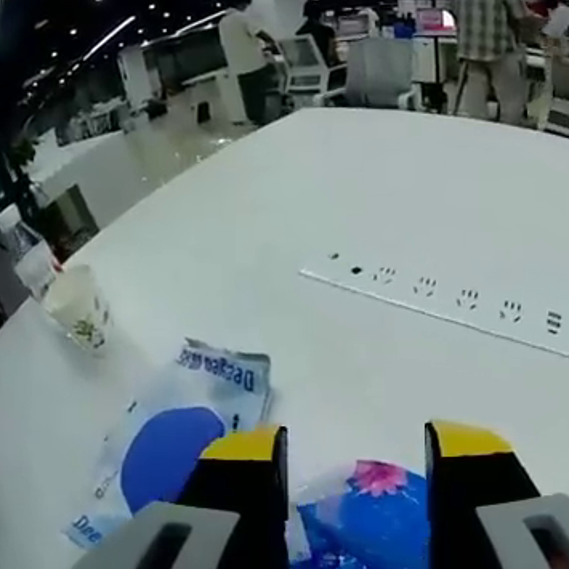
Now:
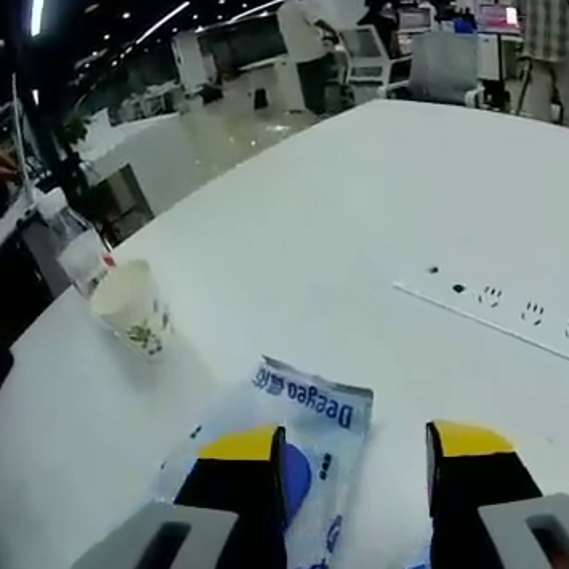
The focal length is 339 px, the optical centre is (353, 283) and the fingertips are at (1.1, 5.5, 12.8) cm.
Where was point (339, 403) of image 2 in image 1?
[243, 369]
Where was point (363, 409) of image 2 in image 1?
[261, 373]
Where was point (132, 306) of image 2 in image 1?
[76, 303]
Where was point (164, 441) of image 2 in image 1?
[105, 418]
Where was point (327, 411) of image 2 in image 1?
[234, 377]
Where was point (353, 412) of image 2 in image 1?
[254, 376]
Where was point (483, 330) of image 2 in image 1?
[381, 306]
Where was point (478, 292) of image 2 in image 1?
[374, 272]
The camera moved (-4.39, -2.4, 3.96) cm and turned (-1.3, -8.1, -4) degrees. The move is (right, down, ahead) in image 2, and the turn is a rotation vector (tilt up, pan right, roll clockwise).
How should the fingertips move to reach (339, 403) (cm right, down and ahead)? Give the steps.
Same point in image 1: (243, 369)
Lens distortion: too large to triangulate
Depth by eye ≈ 21.1 cm
Right of the camera ≈ -0.9 cm
Down from the camera ≈ 7.8 cm
Offset = (right, down, depth) - fingertips = (-0.9, 7.8, 21.1) - (1.1, 5.5, 12.8) = (-2.0, 2.3, 8.3) cm
Would closing now pinch that exact spot? no
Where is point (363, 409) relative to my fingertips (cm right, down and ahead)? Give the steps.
Same point in image 1: (261, 373)
Lens distortion: too large to triangulate
Depth by eye ≈ 20.5 cm
Right of the camera ≈ 0.6 cm
Down from the camera ≈ 8.0 cm
Offset = (right, down, depth) - fingertips = (0.6, 8.0, 20.5) - (1.1, 5.5, 12.8) = (-0.5, 2.5, 7.7) cm
Would closing now pinch that exact spot? no
